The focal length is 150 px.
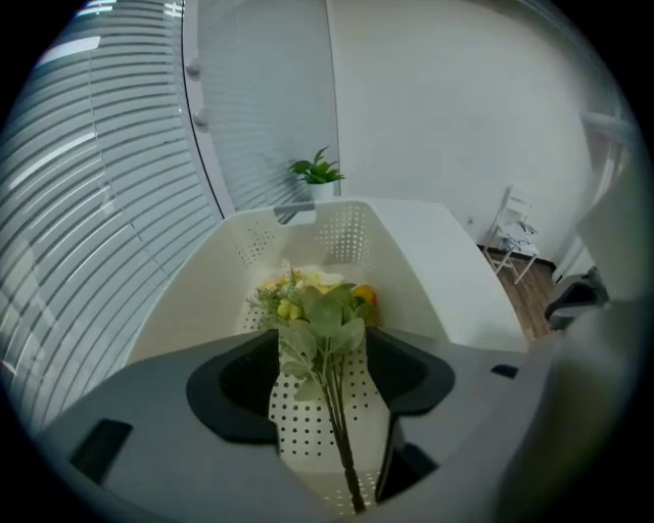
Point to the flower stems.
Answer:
(341,439)

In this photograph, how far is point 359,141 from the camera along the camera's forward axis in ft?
3.223

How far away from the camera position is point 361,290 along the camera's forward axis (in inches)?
8.88

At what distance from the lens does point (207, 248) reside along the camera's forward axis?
0.185 m

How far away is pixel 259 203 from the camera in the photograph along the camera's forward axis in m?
0.401

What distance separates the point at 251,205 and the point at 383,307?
1.270ft

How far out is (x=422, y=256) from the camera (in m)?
0.328

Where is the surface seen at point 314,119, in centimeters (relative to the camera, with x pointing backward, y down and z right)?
(-58.7, -66.8, -5.1)

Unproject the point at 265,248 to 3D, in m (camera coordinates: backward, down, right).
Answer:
(-0.288, -0.018, -0.116)

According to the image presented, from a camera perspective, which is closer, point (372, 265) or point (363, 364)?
point (363, 364)

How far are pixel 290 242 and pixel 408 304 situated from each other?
0.221 metres

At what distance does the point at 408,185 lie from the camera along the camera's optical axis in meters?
1.175

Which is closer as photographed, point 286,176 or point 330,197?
point 286,176

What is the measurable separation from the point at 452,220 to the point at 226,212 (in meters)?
0.686

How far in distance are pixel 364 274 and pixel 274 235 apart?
180 millimetres

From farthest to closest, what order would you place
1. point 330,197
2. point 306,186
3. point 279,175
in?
1. point 306,186
2. point 330,197
3. point 279,175

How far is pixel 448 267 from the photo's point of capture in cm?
29.4

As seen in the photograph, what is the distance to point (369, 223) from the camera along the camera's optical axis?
22.5 cm
